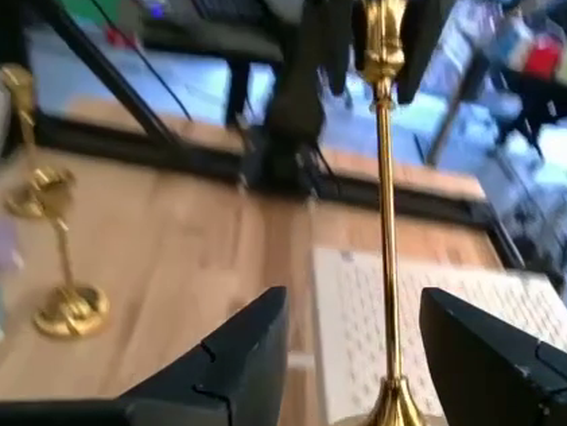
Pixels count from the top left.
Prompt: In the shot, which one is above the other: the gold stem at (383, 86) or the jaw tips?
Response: The gold stem at (383, 86) appears above the jaw tips in the shot.

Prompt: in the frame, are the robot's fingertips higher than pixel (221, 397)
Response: Yes.

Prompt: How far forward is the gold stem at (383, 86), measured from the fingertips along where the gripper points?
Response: Around 0.105 m to go.

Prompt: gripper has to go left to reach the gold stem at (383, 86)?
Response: No.

